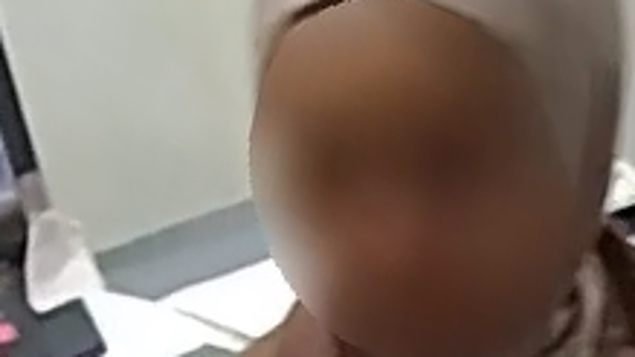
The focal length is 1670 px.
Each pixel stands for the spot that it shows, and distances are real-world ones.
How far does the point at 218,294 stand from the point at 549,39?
1039 millimetres

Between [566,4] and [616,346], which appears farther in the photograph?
[616,346]

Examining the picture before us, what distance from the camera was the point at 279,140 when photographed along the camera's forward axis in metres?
0.75

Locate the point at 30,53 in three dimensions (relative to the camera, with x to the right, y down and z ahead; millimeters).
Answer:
(-382, -166, 2220)

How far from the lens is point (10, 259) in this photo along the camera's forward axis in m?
1.36

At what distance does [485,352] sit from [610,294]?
7.6 cm

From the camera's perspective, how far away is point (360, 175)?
28.68 inches

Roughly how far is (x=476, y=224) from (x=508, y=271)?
0.119 ft

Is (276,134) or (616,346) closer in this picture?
(276,134)

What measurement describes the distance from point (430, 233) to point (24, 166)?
71.8cm

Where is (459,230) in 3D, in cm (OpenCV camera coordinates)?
(6.3, 2.3, 74.6)

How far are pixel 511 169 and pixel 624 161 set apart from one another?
195.6 cm

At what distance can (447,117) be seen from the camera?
0.72 meters

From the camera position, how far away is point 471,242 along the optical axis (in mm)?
751

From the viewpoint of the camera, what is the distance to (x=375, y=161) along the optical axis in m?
0.72

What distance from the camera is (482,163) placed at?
730mm

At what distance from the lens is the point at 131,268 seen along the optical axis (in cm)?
176.0

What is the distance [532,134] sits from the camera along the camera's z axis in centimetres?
73.3

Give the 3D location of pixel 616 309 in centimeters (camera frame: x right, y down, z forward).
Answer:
(14.7, 6.4, 82.7)

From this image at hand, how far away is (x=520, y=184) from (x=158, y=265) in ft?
3.48
